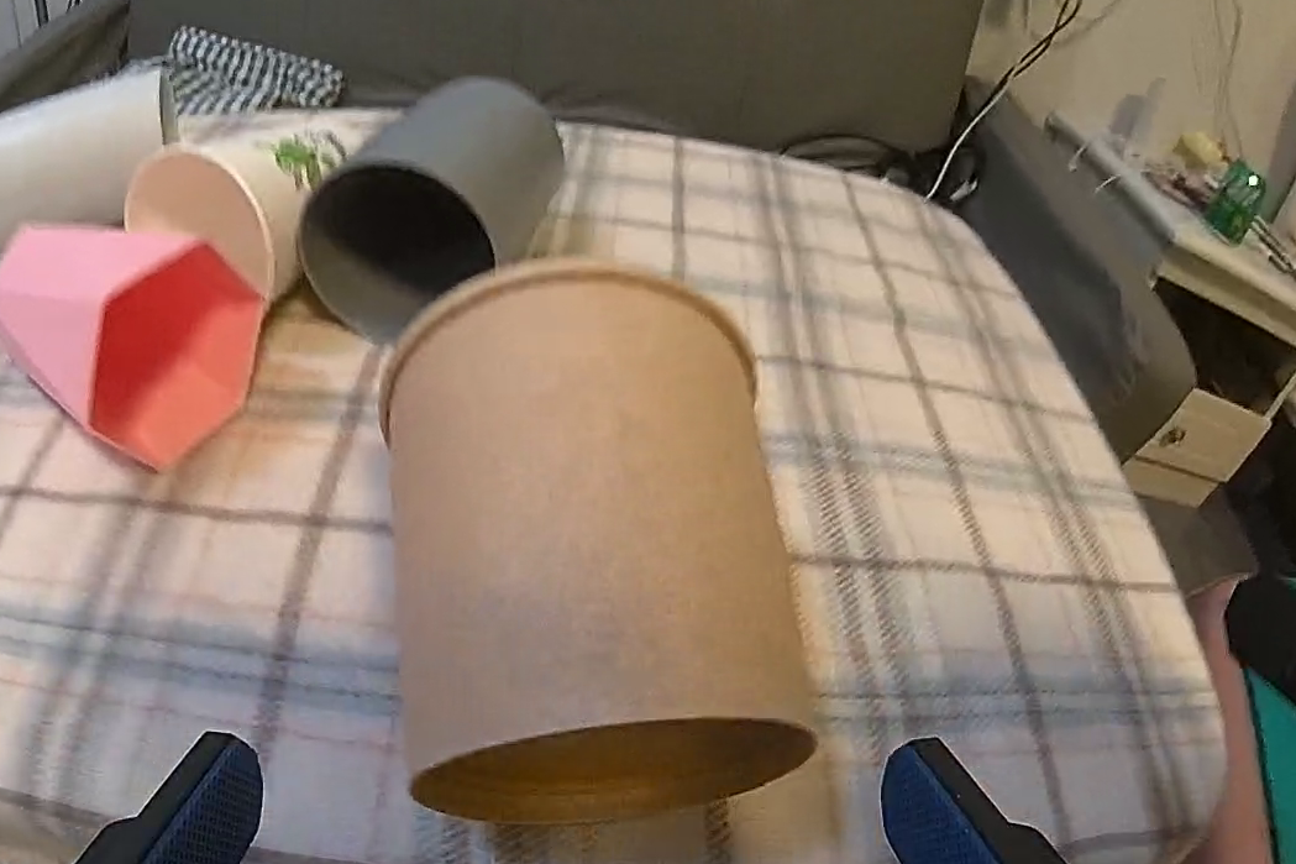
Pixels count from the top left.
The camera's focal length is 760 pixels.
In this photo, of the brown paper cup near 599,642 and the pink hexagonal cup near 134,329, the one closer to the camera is the brown paper cup.
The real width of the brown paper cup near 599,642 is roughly 7 cm.
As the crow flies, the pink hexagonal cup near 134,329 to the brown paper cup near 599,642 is 15 cm.
